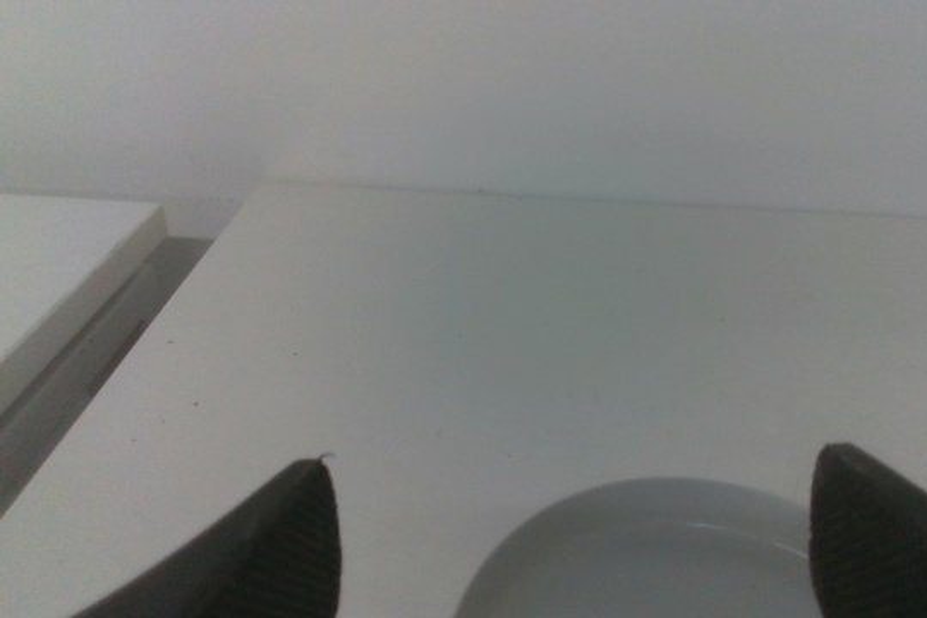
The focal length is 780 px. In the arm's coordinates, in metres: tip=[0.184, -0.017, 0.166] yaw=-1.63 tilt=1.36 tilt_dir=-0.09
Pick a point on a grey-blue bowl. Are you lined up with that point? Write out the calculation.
Grey-blue bowl: at (644, 553)
Where the gripper would land if lowered straight down: below the image
Offset right in the image ~ 0.054 m
Offset up in the image ~ 0.133 m
Image right, in the arm's axes = (cos(yaw), sin(yaw)) = (cos(-1.63), sin(-1.63)) = (-0.059, -0.998)
Image up, in the arm's axes = (-sin(yaw), cos(yaw)) = (0.998, -0.059)
Move = offset right * image right + offset up * image up = 0.054 * (-0.059, -0.998) + 0.133 * (0.998, -0.059) = (0.130, -0.062) m
Goal = tip + move = (0.184, -0.017) + (0.130, -0.062) = (0.314, -0.079) m
Length of the move = sqrt(0.130**2 + (-0.062)**2) = 0.144 m
Lined up (within 0.02 m)? 0.144 >= 0.02, so no
